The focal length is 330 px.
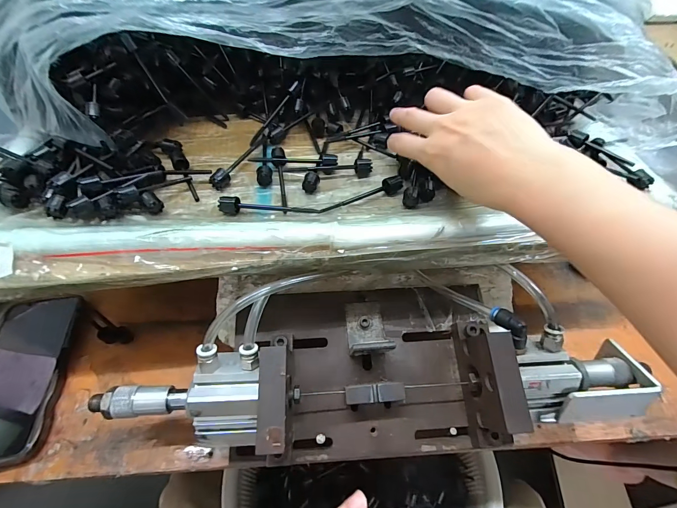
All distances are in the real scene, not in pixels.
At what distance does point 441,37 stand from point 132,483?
159.7cm

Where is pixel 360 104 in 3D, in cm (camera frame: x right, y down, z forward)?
(2.7, -18.3, 40.7)

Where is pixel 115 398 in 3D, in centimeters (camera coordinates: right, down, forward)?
(-17.2, 11.2, 25.8)

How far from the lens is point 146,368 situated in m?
0.350

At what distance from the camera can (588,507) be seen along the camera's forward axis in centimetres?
71.9

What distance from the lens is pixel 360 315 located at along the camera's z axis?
324mm

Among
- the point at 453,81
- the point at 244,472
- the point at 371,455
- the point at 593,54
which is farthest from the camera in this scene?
the point at 244,472

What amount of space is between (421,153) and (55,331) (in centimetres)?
46.1

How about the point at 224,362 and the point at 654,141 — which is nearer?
the point at 224,362

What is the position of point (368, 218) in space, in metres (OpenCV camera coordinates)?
(0.025, -0.030, 0.281)

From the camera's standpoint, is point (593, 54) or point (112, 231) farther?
point (593, 54)

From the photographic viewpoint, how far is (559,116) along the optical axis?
39.1cm

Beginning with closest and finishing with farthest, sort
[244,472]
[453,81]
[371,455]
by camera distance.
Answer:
[371,455]
[453,81]
[244,472]

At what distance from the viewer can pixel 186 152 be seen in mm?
350

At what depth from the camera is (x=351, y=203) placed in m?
0.309

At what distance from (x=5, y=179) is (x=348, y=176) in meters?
0.303

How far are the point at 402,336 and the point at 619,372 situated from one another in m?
0.182

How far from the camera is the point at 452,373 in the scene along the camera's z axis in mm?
314

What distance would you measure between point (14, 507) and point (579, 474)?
1.454 meters

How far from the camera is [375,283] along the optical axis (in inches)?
13.97

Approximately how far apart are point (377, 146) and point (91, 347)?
0.374 metres

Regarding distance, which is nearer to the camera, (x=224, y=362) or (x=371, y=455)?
(x=224, y=362)

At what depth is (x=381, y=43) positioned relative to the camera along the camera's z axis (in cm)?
33.2
